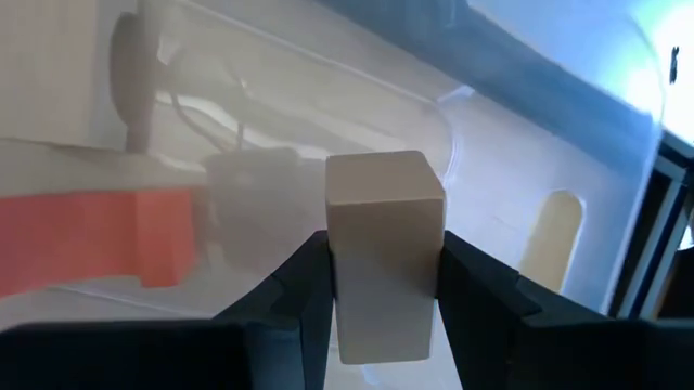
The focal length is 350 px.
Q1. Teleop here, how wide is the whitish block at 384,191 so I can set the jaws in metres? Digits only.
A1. 0.028

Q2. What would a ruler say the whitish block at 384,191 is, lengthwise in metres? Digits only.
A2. 0.065

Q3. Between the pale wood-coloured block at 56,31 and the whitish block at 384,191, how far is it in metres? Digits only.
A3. 0.105

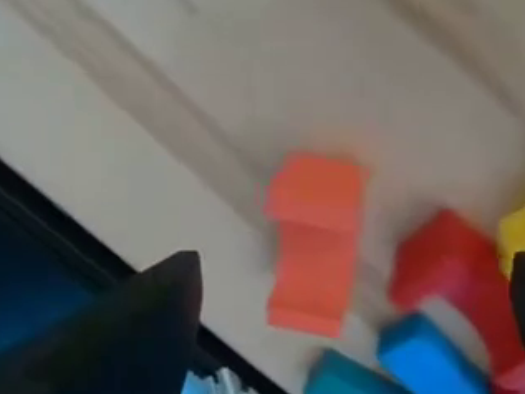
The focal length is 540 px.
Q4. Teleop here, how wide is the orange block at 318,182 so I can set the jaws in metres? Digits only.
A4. 0.030

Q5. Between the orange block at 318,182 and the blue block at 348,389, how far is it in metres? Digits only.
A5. 0.105

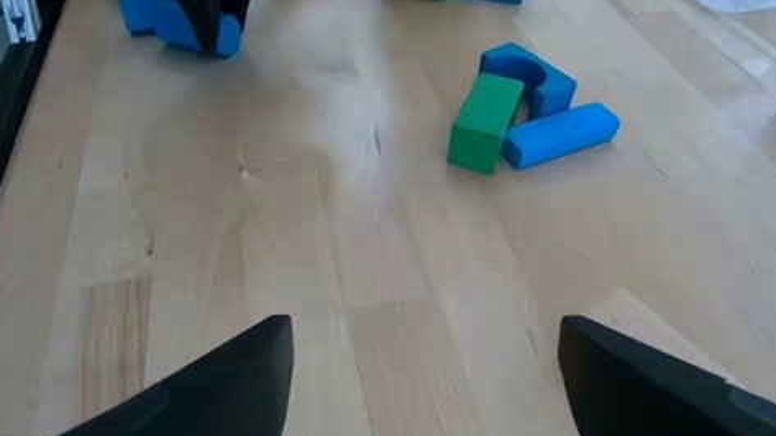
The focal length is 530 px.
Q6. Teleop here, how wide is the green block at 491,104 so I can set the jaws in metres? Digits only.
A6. 0.029

